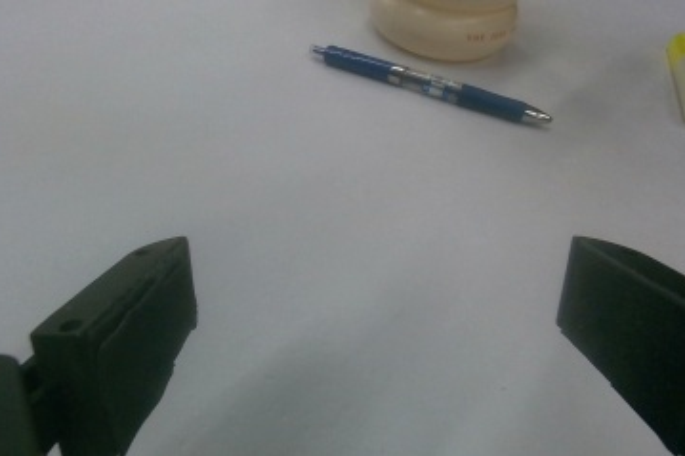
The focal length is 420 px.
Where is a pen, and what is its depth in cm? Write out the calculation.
Pixel: (430, 86)
Edges: (312, 51), (550, 121)
Span in pixels = √((550 − 312)² + (121 − 51)²) = 248 px
True span ≈ 14.8 cm
Depth = focal length × true span ÷ span in pixels = 420 × 14.8 ÷ 248 = 25.1 cm
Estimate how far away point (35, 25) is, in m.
0.258
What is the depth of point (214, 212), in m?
0.176
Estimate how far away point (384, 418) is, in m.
0.130
